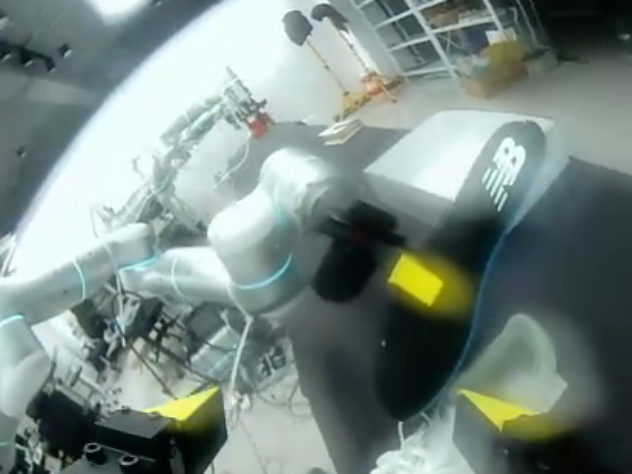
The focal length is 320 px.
(1) Estimate how far from the lens the spot at (x=184, y=192) is. (in metres) Number only.
Solution: 4.13
(2) the depth at the insole @ (x=456, y=260) in metres? Number only.
Solution: 0.22
(3) How much distance separates the camera from the spot at (x=105, y=373) in metres? Number only.
Solution: 4.17
(4) Estimate how far the spot at (x=106, y=370) lies from the insole @ (x=456, y=260) in the physical scene. (in metres) Number only.
Solution: 5.82
(5) How much deeper does the spot at (x=114, y=186) sit in the image than the spot at (x=483, y=246) in metres? Number only.
Solution: 3.57
